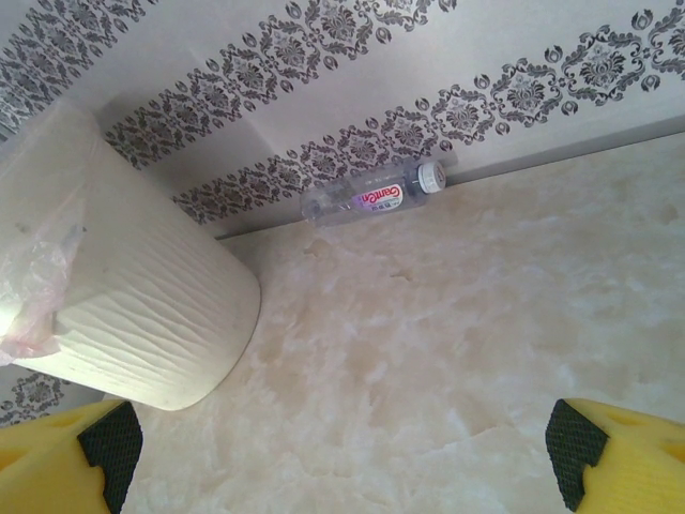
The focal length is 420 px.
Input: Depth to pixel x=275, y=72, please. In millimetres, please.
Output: Somewhere near 428 millimetres.
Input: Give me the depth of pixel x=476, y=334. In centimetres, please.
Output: 35.0 centimetres.
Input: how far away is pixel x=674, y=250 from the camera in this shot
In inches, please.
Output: About 11.7 inches from the camera.
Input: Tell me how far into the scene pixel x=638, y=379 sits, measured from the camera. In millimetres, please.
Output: Looks like 267 millimetres.
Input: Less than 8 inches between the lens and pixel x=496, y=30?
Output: no
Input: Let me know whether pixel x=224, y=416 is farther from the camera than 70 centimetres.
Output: no
